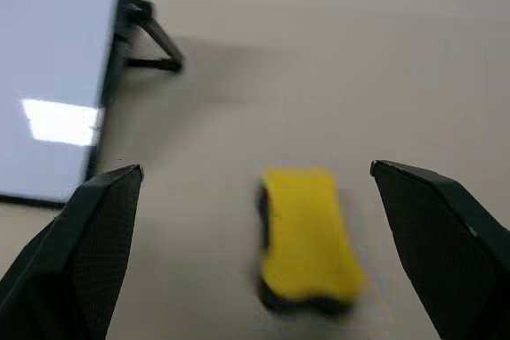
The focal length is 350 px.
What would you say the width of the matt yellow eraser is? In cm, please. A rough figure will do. 4 centimeters
